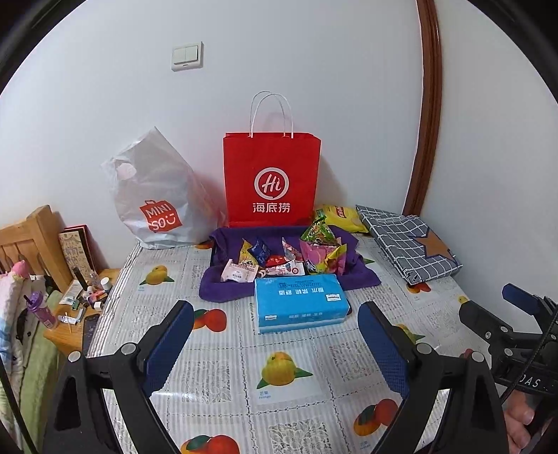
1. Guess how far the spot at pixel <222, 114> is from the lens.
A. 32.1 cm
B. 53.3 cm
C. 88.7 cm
B. 53.3 cm
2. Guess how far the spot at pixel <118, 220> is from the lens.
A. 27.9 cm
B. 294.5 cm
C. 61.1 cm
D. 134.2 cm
C. 61.1 cm
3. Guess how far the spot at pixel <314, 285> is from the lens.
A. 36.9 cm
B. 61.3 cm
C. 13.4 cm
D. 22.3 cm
A. 36.9 cm
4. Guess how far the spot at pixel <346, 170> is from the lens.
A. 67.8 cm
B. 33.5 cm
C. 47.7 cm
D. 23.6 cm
A. 67.8 cm
